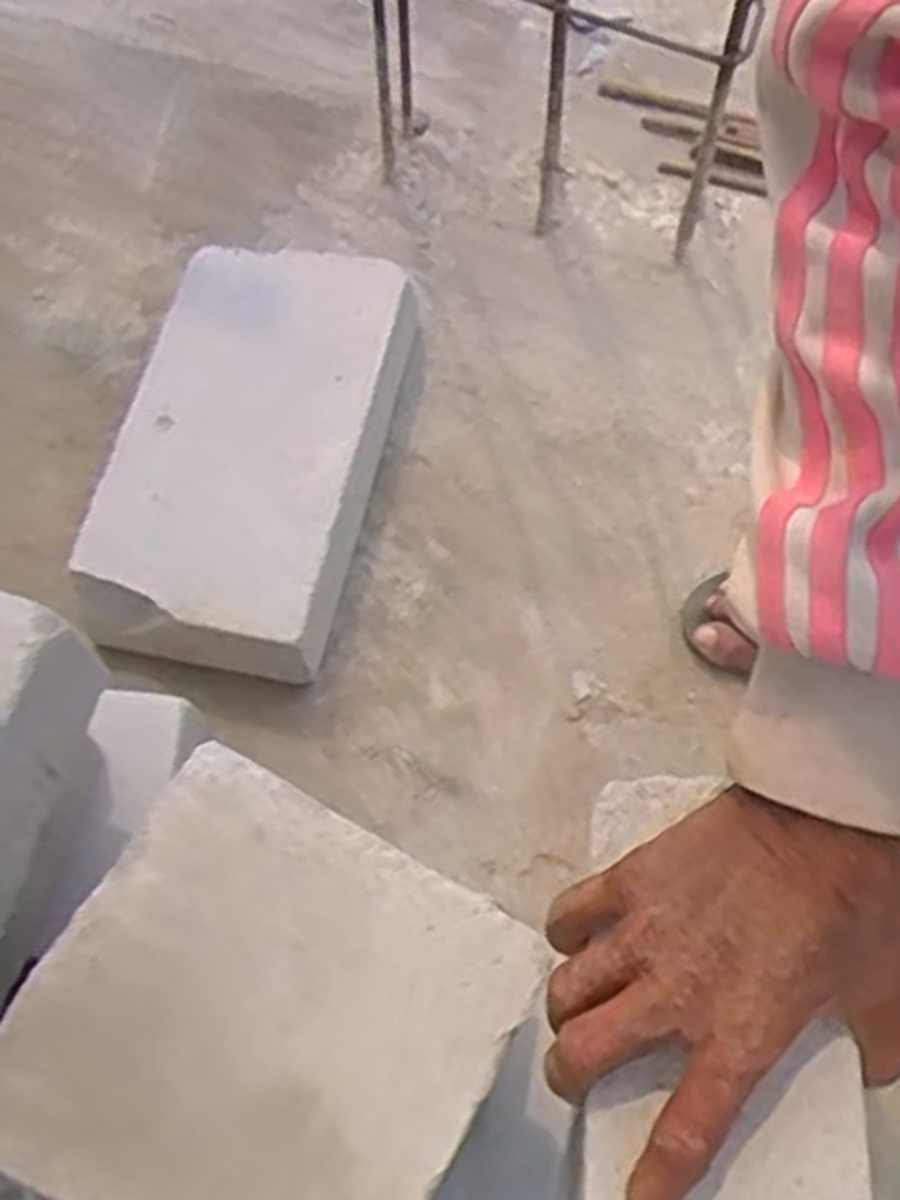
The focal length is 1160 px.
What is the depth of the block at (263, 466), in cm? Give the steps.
Edge pixels: (304, 249), (179, 661)
True size ≈ 36.9 cm
Size in the image = sqrt((304 - 179)^2 + (661 - 249)^2) = 431 px
Distance = focal length * true size / size in the image = 1160 * 36.9 / 431 = 99.3 cm
